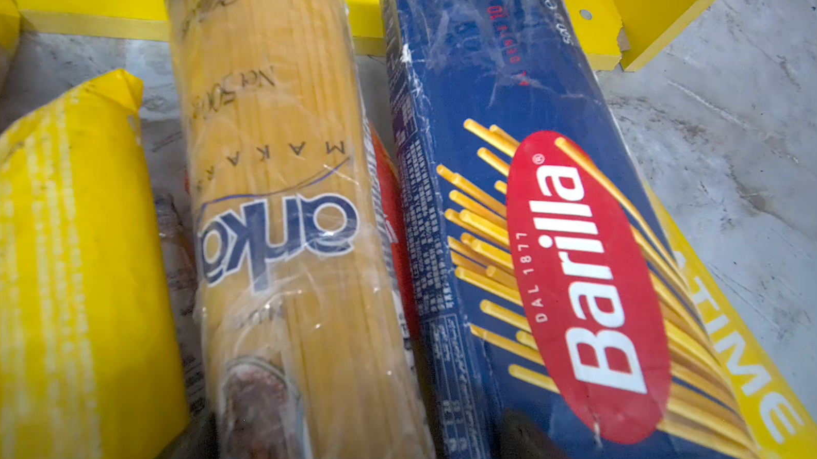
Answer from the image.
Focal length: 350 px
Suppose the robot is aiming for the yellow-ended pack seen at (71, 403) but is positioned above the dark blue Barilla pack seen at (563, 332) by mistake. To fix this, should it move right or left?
left
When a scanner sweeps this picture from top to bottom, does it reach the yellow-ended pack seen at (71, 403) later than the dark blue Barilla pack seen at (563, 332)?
yes
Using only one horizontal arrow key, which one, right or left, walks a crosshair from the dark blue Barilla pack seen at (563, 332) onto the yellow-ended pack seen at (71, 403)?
left
